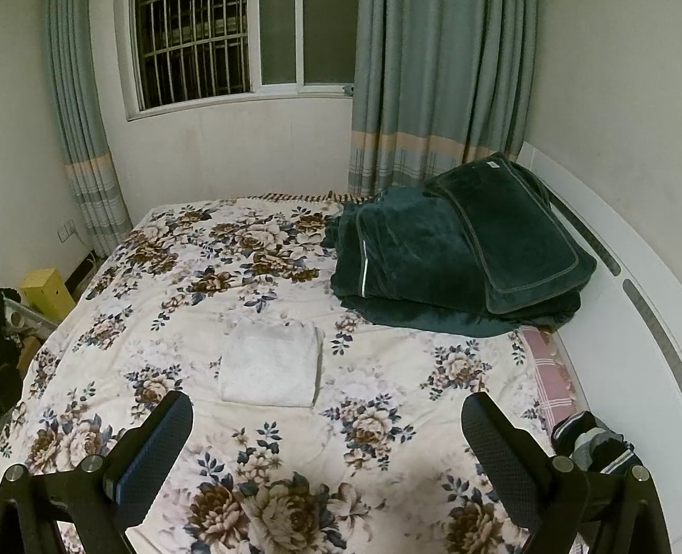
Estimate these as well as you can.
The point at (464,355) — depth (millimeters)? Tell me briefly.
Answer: The distance from the camera to the point at (464,355) is 893 millimeters.
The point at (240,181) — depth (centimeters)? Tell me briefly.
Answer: The distance from the camera to the point at (240,181) is 175.2 centimeters.
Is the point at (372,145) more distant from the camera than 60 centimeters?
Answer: Yes
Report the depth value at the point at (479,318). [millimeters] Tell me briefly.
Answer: The point at (479,318) is at a depth of 942 millimeters.
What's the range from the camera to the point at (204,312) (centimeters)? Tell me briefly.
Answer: The distance from the camera to the point at (204,312) is 97.7 centimeters.
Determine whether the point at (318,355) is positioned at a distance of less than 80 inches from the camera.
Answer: Yes
